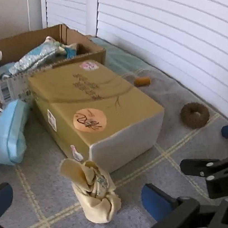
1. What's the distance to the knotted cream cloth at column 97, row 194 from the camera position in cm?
I'd say 16.0 centimeters.
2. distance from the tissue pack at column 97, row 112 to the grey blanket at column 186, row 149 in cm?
Straight line: 13.0 centimeters.
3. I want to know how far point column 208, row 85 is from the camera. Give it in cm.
The camera is 35.0 centimeters from point column 208, row 85.
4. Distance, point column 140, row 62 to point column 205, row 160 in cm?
Somewhere around 27.1 centimeters.
